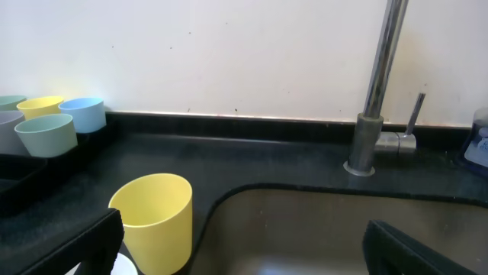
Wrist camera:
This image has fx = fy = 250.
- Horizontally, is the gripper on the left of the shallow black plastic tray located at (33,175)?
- No.
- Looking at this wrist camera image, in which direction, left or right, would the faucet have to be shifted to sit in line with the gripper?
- Left.
